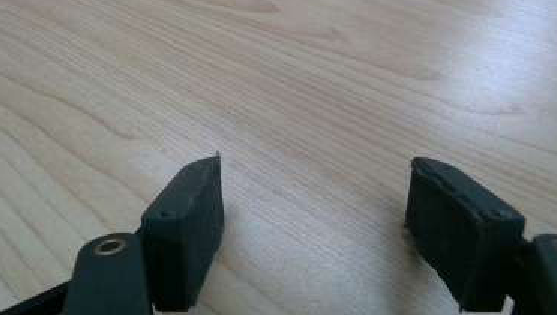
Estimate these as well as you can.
| closer: the surface at x=547, y=282 or the surface at x=219, y=9 | surface at x=547, y=282 |
| which farther the surface at x=195, y=240 vs the surface at x=71, y=162 | surface at x=71, y=162 |
| shallower of the surface at x=78, y=302 and the surface at x=391, y=105 | surface at x=78, y=302 |
| range to the surface at x=240, y=219 (cm) | 10.8 |
